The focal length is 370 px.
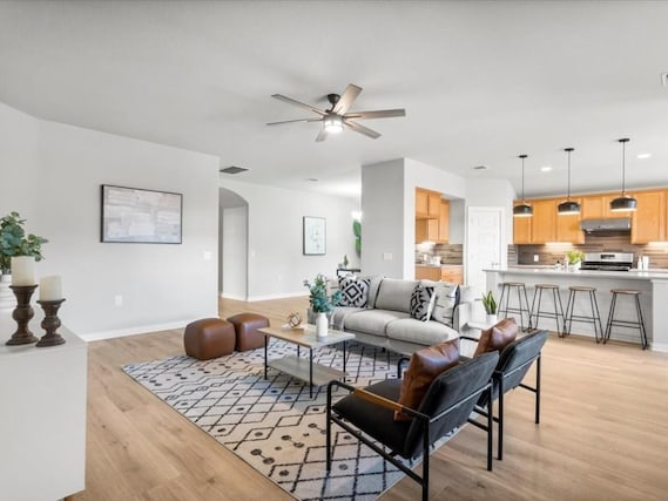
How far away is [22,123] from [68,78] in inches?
56.8

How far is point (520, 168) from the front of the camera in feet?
21.5

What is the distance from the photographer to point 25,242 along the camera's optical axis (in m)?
2.14

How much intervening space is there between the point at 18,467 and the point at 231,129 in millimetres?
3932

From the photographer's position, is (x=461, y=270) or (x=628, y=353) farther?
(x=461, y=270)

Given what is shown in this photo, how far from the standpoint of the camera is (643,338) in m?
4.66

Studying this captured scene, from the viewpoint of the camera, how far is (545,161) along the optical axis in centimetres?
611

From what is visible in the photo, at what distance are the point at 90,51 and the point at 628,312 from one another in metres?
6.64

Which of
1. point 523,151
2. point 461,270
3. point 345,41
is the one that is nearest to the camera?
point 345,41

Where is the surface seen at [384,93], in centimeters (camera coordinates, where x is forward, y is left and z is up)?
(349, -49, 151)

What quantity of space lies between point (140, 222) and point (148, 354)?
6.47 feet

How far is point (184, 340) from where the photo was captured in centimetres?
424

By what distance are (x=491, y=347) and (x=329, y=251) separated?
8087 mm

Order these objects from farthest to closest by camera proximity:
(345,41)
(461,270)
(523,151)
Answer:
(461,270), (523,151), (345,41)

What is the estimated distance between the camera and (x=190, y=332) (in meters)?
4.16

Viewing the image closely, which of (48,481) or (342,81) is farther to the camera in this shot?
(342,81)

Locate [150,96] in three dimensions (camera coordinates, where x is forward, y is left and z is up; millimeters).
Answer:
(3718, 1824, 1536)

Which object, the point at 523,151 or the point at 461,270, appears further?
the point at 461,270

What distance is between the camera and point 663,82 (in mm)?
3142

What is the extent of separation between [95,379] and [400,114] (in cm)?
375

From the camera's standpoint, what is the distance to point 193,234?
5894mm

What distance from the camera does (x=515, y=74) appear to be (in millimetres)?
3080

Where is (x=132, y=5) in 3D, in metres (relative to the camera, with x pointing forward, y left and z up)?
(2.34, 1.26, 1.54)
